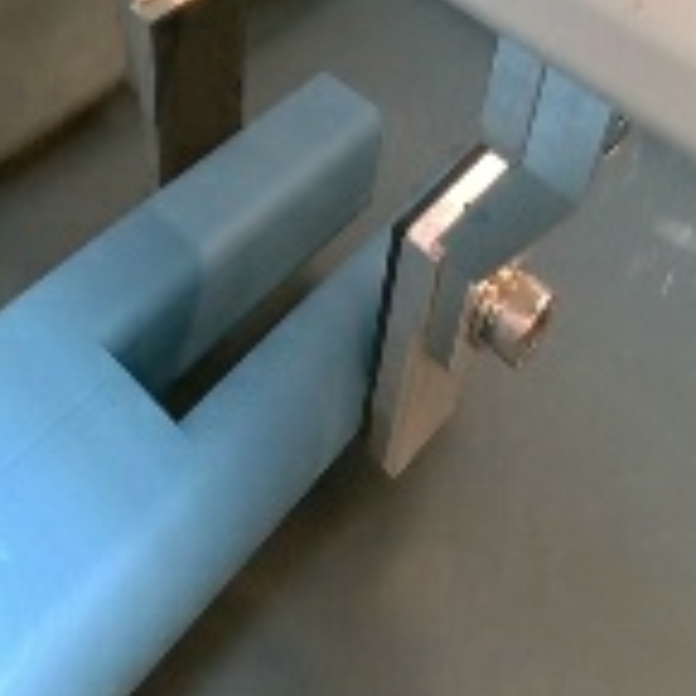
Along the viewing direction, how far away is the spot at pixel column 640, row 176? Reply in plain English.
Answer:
Along the camera's viewing axis, the spot at pixel column 640, row 176 is 22.2 centimetres out.
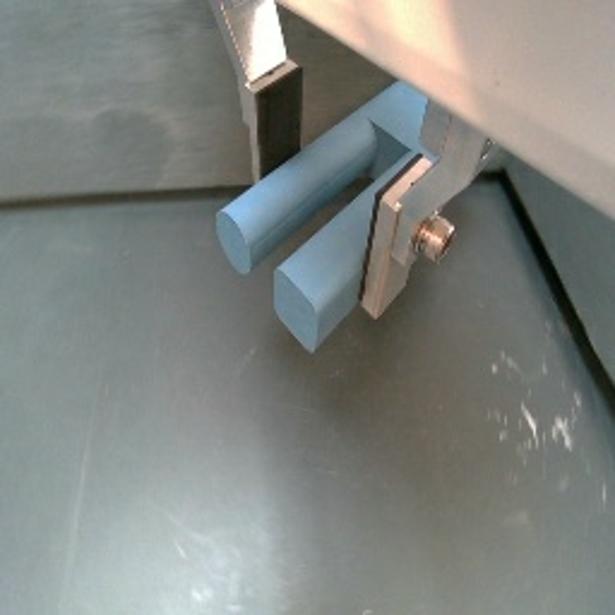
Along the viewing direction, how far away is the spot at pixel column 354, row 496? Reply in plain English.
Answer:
Along the camera's viewing axis, the spot at pixel column 354, row 496 is 16.4 centimetres out.
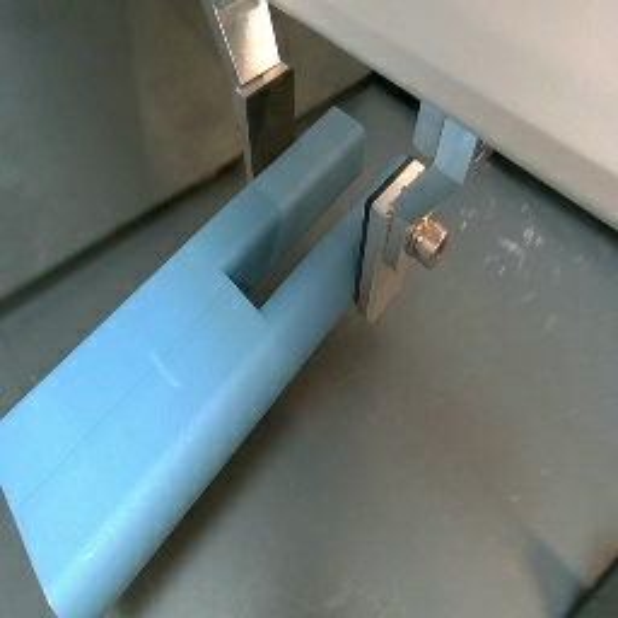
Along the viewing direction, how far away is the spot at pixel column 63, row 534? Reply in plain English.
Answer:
Along the camera's viewing axis, the spot at pixel column 63, row 534 is 9.2 centimetres out.
